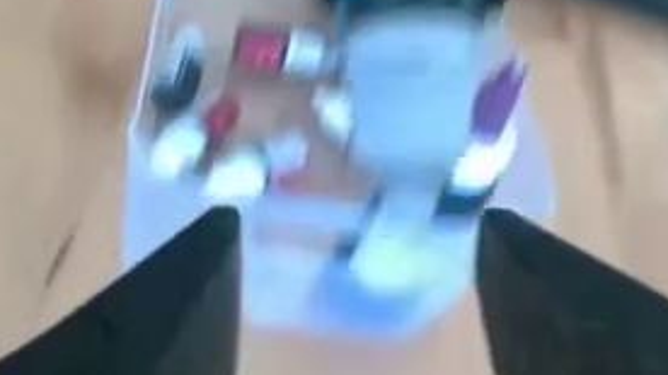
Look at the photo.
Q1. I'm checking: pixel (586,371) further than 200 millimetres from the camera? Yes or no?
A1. No.

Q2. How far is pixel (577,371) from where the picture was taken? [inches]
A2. 3.1 inches.

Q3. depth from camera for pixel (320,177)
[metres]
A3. 0.343 metres.

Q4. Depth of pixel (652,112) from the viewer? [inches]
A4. 18.0 inches.

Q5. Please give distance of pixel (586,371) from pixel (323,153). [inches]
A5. 11.0 inches.

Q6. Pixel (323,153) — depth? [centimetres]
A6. 35.3 centimetres.

